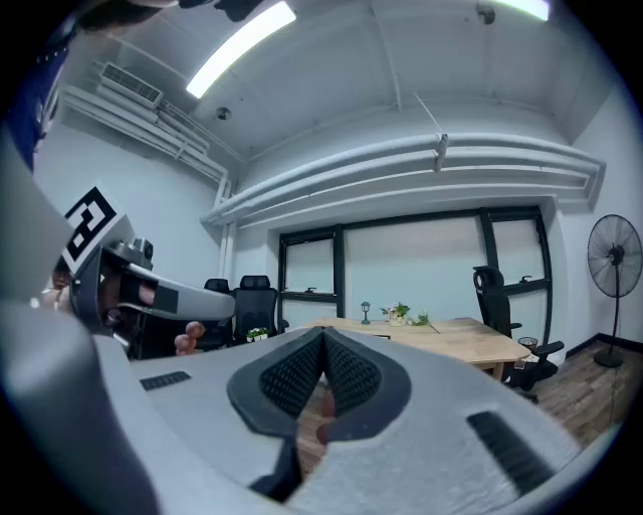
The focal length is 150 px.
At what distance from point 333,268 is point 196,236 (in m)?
2.14

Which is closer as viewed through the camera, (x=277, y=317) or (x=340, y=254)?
(x=340, y=254)

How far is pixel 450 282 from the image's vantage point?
4.155ft

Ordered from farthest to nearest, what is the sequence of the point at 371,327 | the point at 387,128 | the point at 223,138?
the point at 223,138 → the point at 387,128 → the point at 371,327

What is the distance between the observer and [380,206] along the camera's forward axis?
4.567ft

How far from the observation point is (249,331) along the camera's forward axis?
1452mm

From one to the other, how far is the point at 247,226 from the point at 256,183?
711mm

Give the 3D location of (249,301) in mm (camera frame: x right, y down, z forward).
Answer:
(-849, 550, 1583)

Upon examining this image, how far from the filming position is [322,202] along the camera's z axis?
170.5 centimetres

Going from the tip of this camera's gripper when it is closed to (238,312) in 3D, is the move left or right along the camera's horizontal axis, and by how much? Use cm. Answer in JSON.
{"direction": "left", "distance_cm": 93.9}

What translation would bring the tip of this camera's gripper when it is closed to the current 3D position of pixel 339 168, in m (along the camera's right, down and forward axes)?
(0.142, -0.808, 1.139)

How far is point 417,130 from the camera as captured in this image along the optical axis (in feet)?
4.04

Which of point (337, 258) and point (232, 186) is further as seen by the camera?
point (232, 186)

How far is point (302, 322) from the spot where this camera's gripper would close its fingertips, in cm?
201.0

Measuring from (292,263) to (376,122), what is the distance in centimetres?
218.1

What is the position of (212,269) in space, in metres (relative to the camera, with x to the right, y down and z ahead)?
(-1.827, 0.262, 2.147)

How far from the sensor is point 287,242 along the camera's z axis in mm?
2184

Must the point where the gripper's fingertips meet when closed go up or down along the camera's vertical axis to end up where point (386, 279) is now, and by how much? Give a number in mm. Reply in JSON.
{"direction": "down", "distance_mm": 233}

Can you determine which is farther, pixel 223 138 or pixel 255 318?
pixel 223 138

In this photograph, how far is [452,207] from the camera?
124.5 cm

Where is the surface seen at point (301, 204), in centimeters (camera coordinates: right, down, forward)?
(-26.6, -58.2, 176.0)

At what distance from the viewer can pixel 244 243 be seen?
2214mm

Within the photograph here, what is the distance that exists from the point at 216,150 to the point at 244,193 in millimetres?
1563

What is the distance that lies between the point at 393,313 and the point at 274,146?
9.069ft

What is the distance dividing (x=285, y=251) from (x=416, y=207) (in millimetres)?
1770

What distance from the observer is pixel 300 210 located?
181.3 cm

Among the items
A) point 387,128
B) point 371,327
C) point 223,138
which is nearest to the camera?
point 371,327
